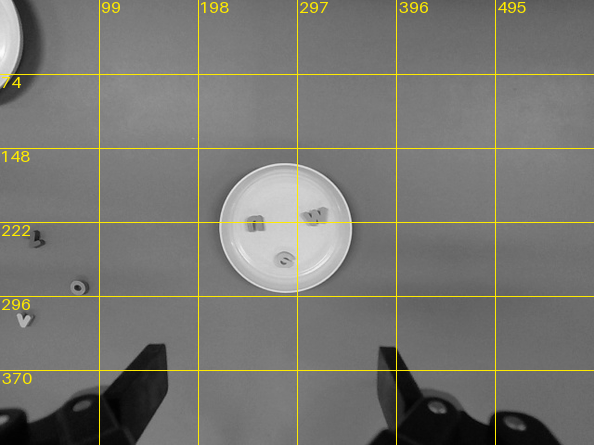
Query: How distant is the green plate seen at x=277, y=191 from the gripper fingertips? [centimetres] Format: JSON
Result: {"value_cm": 39.7}
